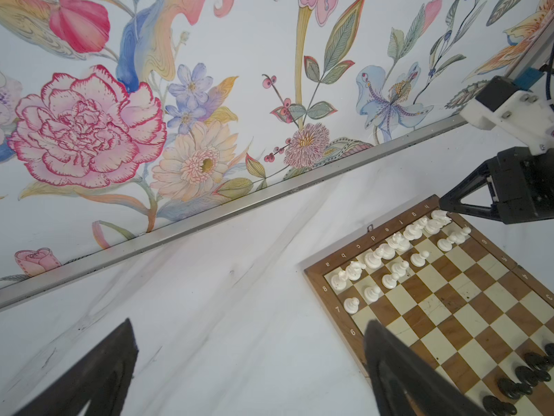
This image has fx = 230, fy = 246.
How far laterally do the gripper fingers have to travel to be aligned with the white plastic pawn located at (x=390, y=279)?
Right by 17.5 cm
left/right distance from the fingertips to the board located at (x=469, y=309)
Right by 25.4 cm
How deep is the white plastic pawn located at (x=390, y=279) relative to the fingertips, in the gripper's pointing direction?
Roughly 15.3 cm
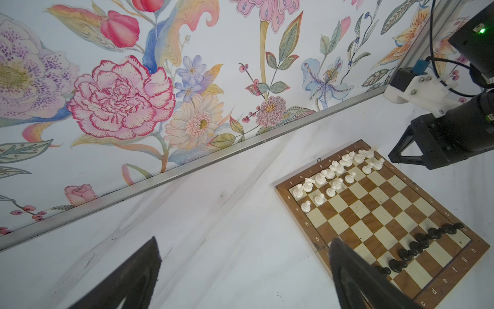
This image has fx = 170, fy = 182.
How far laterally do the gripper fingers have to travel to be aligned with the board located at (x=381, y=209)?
Right by 24.5 cm
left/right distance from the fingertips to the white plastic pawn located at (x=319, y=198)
Right by 13.8 cm
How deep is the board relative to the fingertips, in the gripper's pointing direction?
Roughly 16.5 cm
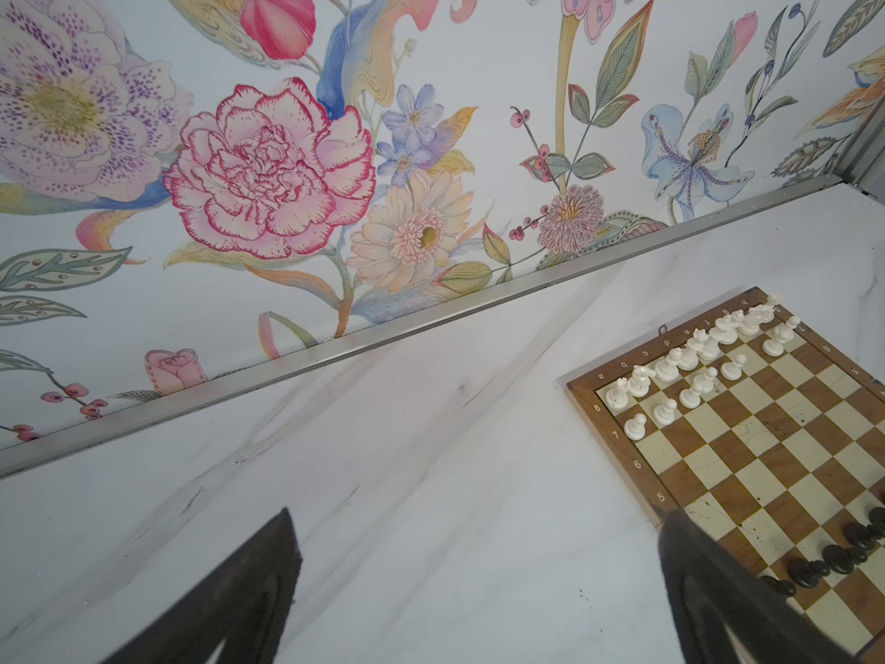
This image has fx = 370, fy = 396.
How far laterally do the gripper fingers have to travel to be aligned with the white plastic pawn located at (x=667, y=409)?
Right by 15.3 cm
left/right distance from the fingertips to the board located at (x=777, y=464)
Right by 23.1 cm
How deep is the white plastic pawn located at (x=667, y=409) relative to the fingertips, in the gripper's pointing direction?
Roughly 17.5 cm
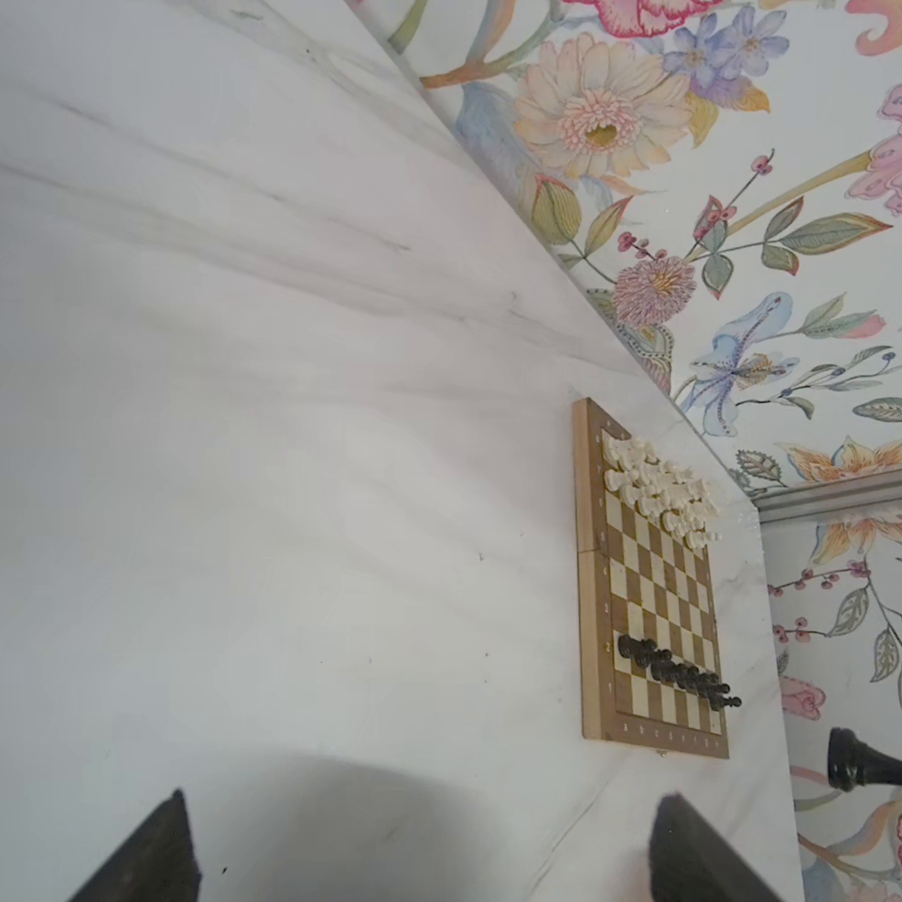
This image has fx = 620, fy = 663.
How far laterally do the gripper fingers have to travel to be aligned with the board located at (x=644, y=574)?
Right by 18.3 cm
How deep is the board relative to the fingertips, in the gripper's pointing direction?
Roughly 35.4 cm
